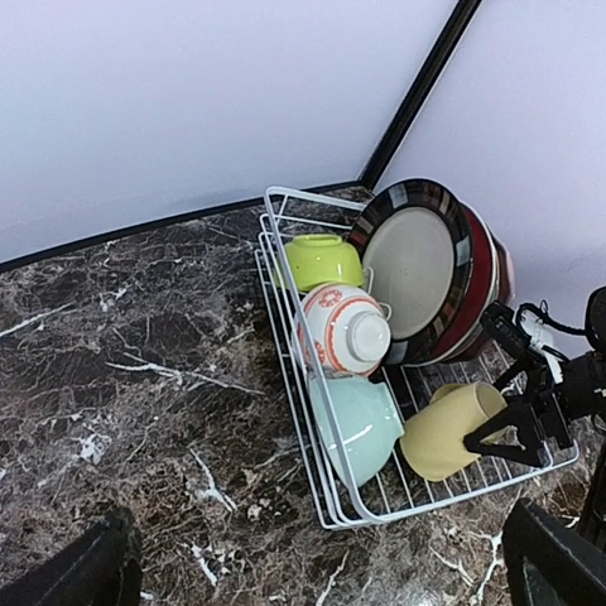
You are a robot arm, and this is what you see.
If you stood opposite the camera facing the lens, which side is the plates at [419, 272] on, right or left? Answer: left
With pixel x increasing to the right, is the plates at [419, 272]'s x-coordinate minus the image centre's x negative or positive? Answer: positive
